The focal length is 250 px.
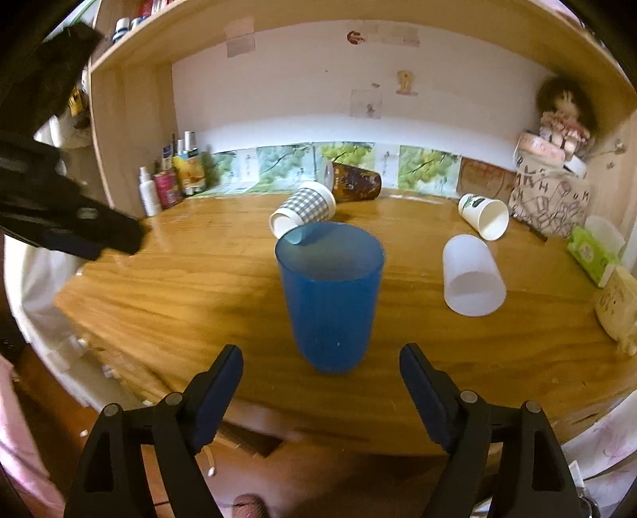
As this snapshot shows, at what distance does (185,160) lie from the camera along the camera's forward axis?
51.7 cm

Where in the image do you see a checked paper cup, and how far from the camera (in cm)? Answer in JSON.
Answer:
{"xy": [303, 208], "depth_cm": 31.6}

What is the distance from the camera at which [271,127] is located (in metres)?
0.52

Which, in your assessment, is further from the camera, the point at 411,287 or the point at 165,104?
the point at 165,104

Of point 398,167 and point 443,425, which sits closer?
point 443,425

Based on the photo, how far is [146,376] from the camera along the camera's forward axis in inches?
6.87

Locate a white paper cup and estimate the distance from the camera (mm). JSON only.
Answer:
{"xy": [484, 212], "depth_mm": 322}

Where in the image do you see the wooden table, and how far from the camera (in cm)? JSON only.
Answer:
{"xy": [199, 287], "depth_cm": 27.4}

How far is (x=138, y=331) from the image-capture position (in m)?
0.22

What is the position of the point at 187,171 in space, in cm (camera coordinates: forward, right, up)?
(53.8, -36.3, 29.4)

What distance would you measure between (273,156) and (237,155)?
0.365ft

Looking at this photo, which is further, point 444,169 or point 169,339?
point 444,169

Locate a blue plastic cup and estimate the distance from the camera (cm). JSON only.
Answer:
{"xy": [331, 302], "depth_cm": 12.7}

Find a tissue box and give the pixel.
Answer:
(591, 250)

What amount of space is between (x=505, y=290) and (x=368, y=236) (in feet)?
0.52

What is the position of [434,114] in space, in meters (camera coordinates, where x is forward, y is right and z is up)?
(0.422, 0.255, 0.382)

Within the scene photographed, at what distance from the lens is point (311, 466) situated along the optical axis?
657 millimetres

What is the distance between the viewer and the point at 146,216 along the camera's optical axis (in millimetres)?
510

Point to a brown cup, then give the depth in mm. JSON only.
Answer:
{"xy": [352, 181], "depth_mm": 424}

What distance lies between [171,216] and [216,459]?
80.9 centimetres

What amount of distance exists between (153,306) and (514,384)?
1.294 feet

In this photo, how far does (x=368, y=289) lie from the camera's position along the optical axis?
0.424 ft

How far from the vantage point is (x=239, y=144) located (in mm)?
559
